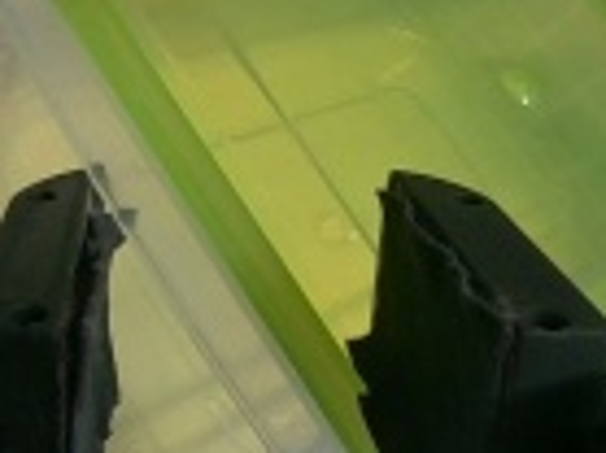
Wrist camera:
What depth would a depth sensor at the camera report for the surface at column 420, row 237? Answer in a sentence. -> I'd estimate 92 mm.
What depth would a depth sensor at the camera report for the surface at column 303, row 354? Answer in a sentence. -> I'd estimate 92 mm.
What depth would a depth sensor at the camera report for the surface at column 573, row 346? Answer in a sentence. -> I'd estimate 76 mm.
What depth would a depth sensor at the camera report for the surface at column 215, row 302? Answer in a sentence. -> I'd estimate 100 mm.
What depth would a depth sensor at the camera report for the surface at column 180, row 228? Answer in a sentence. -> I'd estimate 97 mm.
